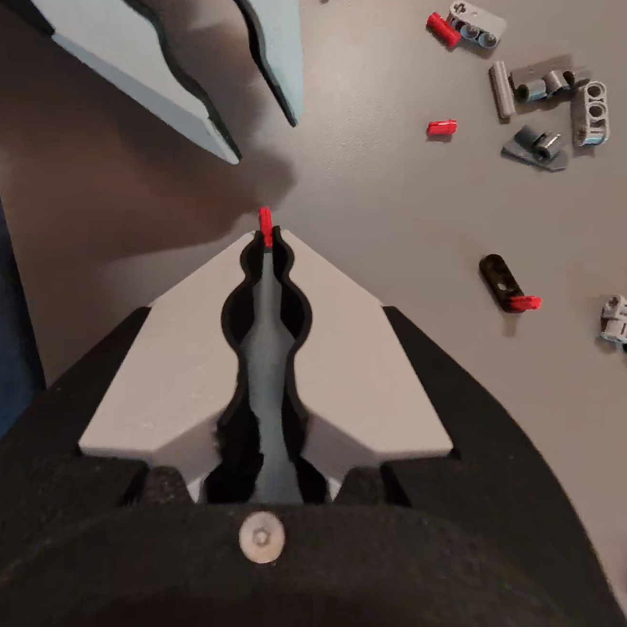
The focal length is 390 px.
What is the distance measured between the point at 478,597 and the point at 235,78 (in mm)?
176

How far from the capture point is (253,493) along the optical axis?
0.150 metres

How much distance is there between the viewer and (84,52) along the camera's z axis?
89 mm

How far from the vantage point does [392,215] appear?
0.506 ft

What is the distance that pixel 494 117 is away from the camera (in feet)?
0.512

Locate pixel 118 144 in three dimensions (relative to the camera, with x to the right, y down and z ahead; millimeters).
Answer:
(-85, -74, 150)

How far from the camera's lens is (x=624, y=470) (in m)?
0.155

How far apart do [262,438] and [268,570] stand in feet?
0.337

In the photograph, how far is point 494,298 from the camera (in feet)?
0.508

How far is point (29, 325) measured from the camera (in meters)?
0.153

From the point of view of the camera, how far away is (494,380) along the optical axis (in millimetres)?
154

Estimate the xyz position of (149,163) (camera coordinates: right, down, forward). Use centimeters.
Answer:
(-7.1, -6.5, 15.0)

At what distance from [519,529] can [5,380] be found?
163 millimetres

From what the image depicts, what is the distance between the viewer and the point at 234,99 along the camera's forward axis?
0.152 metres

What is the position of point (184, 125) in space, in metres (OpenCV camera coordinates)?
(-0.043, -0.062, 0.115)

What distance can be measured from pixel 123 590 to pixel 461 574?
0.040 metres
